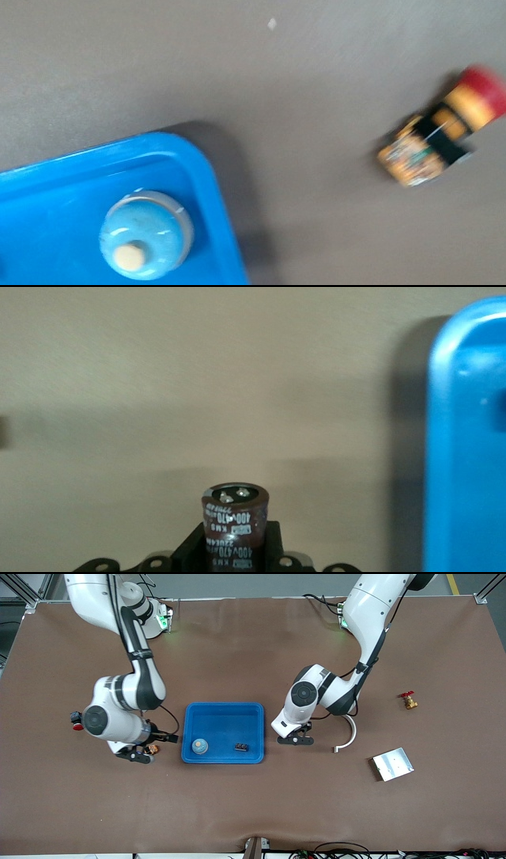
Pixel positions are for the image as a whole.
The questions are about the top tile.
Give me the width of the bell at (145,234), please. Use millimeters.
About 63 millimeters.
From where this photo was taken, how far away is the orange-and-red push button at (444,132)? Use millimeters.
About 222 millimeters.
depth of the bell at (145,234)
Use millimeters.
About 248 millimeters.
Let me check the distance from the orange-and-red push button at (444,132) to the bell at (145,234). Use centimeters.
About 20.1 centimeters.
